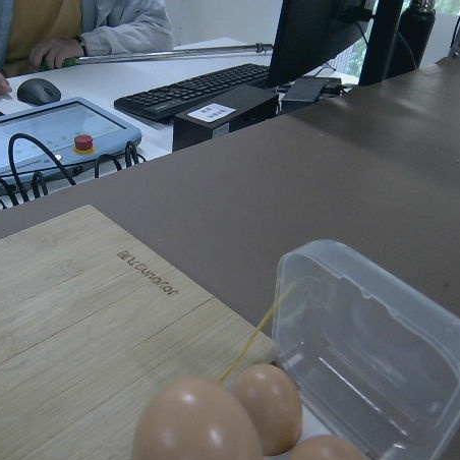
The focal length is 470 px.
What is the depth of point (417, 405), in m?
0.235
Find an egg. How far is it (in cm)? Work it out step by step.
Position in the image: (196, 440)
Opposite edges: (135, 432), (255, 432)
Size in the image = 255 - 135 = 120 px
Physical size: about 3.9 cm
Distance from the camera = focal length * physical size / size in the image = 470 * 3.9 / 120 = 15.3 cm
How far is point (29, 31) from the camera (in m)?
1.216
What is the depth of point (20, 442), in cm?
27.2
